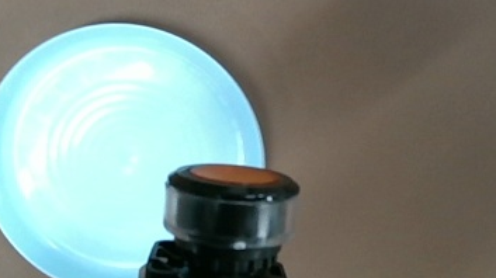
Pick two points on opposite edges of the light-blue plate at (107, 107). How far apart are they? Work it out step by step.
Actual size ≈ 18.0 cm
Edge pixels: (11, 242), (203, 52)
Size in the image = sqrt((203 - 11)^2 + (242 - 52)^2) = 270 px
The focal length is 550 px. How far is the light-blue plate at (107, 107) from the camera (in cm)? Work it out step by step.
Distance = focal length * actual size / size in the image = 550 * 18.0 / 270 = 36.7 cm
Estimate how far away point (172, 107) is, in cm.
36.1
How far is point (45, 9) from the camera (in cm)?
35.3
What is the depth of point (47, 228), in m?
0.371
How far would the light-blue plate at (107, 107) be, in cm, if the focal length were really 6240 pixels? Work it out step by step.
Distance = focal length * actual size / size in the image = 6240 * 18.0 / 270 = 416.0 cm
